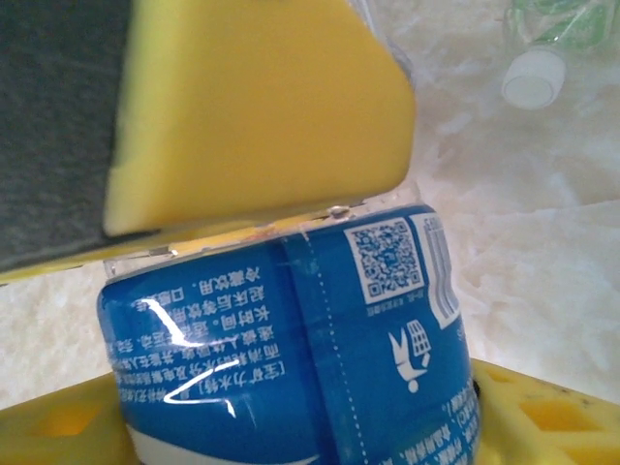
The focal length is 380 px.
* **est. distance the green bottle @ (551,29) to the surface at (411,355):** 31.3 cm
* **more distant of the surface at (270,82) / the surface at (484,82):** the surface at (484,82)
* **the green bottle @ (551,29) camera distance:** 27.1 cm
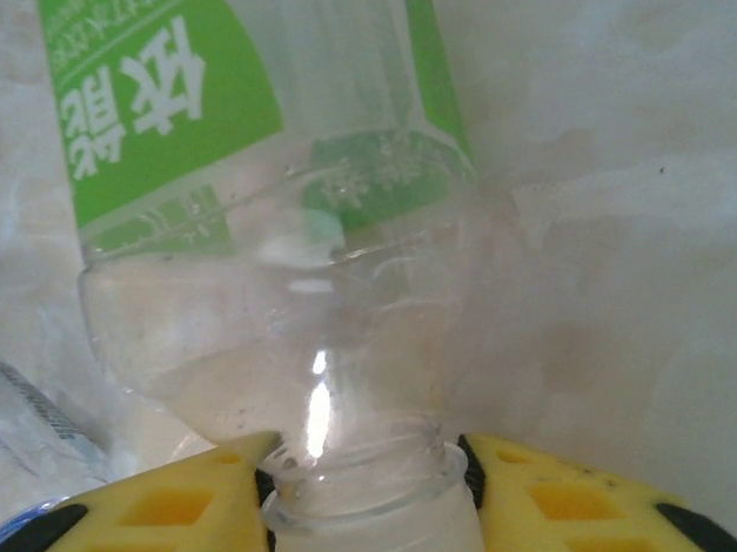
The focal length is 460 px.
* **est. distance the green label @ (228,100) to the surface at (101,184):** 2.2 cm
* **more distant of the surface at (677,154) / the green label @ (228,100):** the surface at (677,154)
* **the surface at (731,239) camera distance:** 7.8 cm
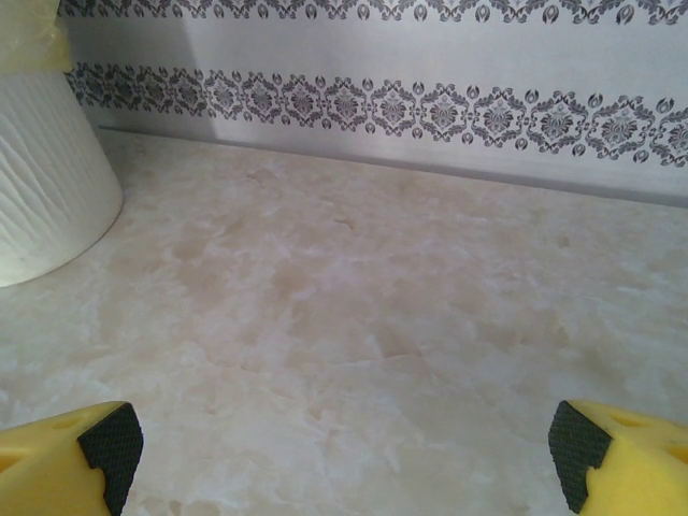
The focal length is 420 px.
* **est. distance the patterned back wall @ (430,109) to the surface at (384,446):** 36.4 cm
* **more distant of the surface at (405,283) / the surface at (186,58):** the surface at (186,58)
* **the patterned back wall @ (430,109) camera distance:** 48.4 cm
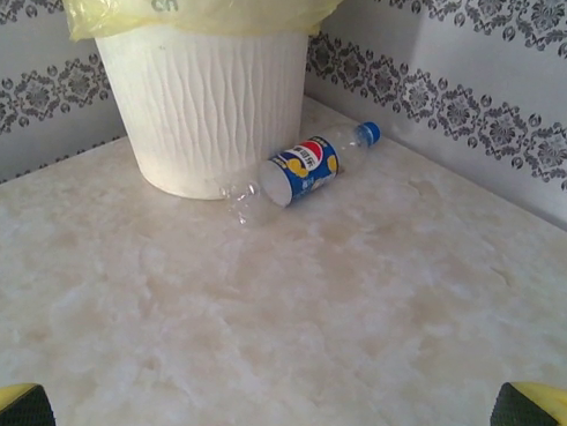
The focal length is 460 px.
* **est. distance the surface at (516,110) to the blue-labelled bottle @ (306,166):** 24.4 cm
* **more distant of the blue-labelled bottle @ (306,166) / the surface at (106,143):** the surface at (106,143)
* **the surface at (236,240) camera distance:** 50.4 cm
